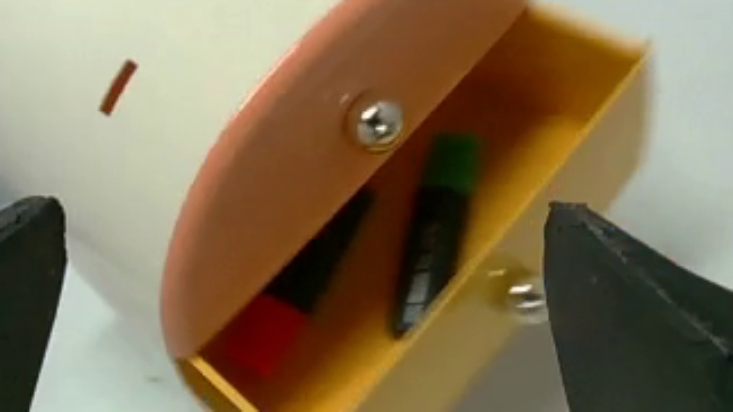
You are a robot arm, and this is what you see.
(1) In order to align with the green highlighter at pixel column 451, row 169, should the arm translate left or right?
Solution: Should be right.
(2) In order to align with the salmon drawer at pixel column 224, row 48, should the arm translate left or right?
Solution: Should be left.
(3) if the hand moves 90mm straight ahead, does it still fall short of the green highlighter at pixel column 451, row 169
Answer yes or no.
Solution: yes
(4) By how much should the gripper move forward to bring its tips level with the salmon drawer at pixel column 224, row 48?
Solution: It's 14.3cm.
